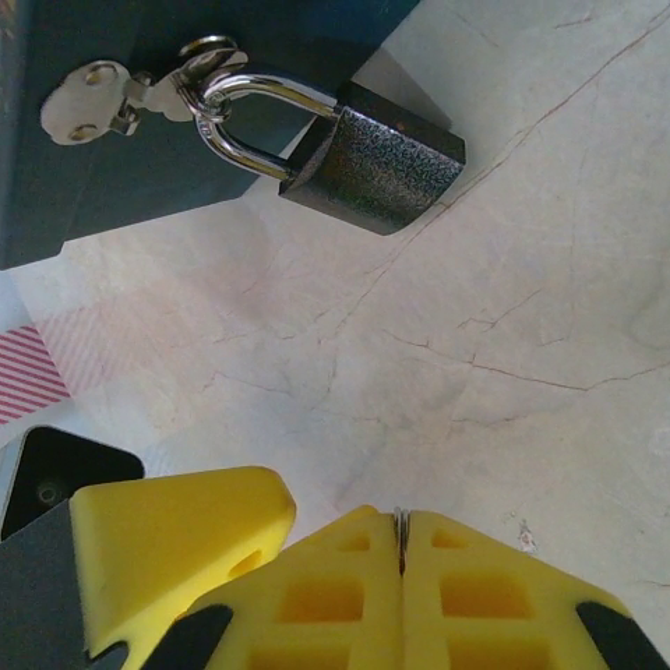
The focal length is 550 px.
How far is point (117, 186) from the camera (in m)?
0.13
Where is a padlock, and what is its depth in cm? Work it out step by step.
Location: (373, 166)
Edge pixels: (203, 82), (436, 199)
Apparent span = √((436 - 203)² + (199 - 82)²) = 261 px
True span ≈ 5.0 cm
Depth = focal length · true span / apparent span = 550 · 5.0 / 261 = 10.5 cm
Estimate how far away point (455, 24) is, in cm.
10.7
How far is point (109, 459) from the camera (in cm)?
18.7
